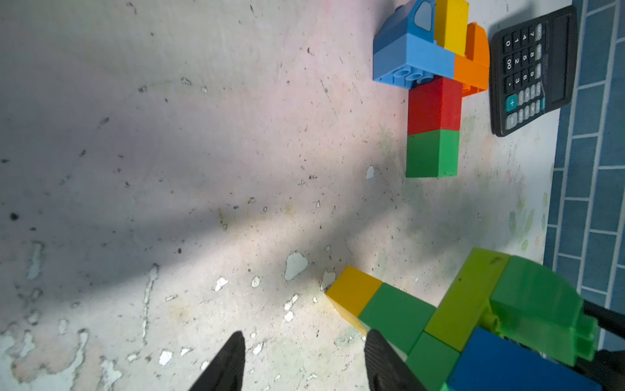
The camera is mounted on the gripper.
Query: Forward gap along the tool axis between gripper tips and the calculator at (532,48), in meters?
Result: 0.270 m.
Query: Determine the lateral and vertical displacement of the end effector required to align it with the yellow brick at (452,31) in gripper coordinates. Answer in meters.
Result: Right 0.119 m, then up 0.128 m.
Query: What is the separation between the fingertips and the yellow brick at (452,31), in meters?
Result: 0.234 m.
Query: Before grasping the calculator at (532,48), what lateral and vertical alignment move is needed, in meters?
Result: Right 0.287 m, then up 0.134 m.
